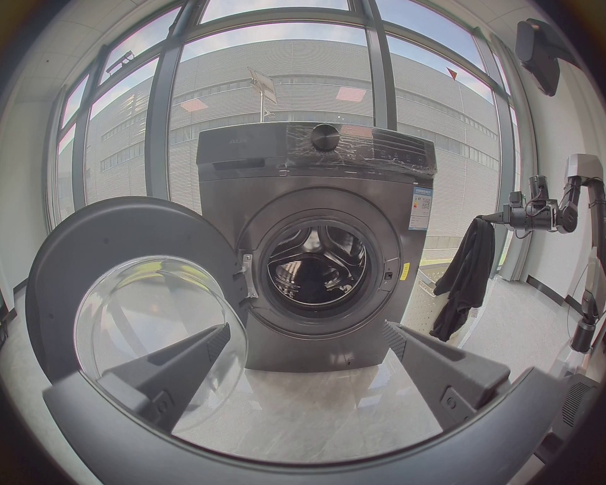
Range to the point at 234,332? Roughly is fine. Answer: 0.26 m
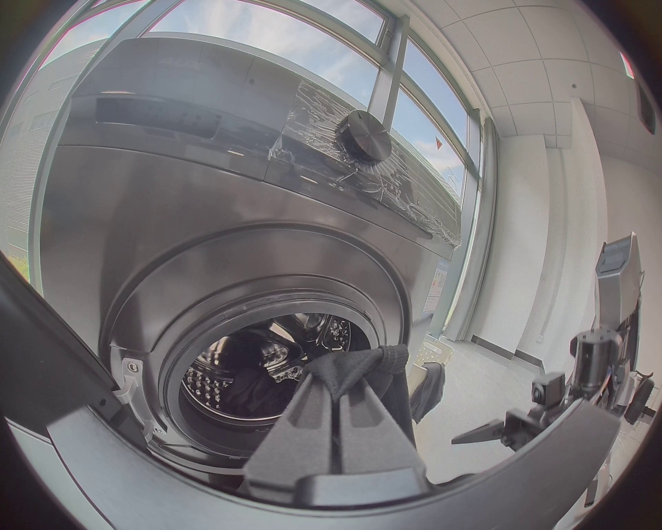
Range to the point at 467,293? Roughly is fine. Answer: 1.66 m
